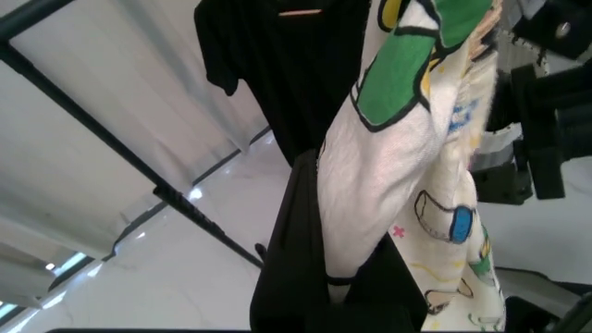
- Find the depth of the point at 260,62. [m] Format: JSON
- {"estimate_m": 0.67}
- Find the depth of the point at 229,241. [m] Format: JSON
- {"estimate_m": 0.90}
- Find the depth of the point at 62,146. [m] Format: JSON
- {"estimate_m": 1.26}
- Find the depth of the point at 267,184. [m] Format: JSON
- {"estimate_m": 1.55}
- Find the depth of the point at 93,235. [m] Format: JSON
- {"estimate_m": 1.51}
